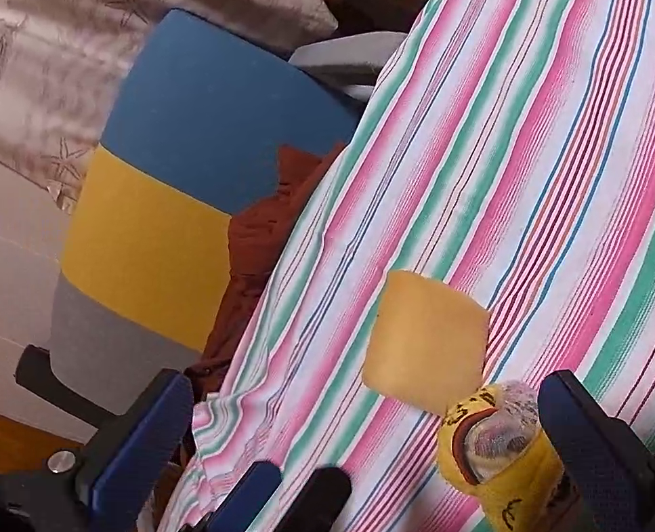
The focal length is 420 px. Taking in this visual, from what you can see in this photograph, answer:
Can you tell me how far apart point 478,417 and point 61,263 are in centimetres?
115.7

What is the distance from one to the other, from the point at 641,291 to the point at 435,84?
0.26 metres

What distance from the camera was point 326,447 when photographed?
0.30m

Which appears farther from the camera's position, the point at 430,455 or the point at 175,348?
the point at 175,348

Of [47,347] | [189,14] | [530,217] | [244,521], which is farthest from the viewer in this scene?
[47,347]

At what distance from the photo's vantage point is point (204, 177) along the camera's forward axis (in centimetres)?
90.9

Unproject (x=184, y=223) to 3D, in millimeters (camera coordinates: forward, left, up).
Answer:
(938, 336, 95)

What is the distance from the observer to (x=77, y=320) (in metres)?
1.01

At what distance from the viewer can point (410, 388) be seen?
19.1 cm

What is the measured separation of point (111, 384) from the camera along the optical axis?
3.553 ft

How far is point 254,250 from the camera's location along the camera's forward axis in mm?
504

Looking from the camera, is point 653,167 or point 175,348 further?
point 175,348

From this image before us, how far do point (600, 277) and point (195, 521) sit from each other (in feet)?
1.84

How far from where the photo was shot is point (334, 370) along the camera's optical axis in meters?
0.33

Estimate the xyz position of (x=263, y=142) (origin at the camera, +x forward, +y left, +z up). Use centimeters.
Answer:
(90.0, 14.7, 27.3)

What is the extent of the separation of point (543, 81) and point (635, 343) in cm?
18.5

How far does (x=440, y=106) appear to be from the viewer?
12.77 inches

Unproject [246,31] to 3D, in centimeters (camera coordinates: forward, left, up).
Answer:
(88.2, 20.7, 56.0)

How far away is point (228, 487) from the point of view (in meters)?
0.41

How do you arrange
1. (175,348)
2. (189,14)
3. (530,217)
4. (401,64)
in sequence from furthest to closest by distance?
(175,348)
(189,14)
(401,64)
(530,217)

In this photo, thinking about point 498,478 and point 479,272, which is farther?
point 479,272

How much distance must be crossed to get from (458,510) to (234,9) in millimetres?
1000

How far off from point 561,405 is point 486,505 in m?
0.09
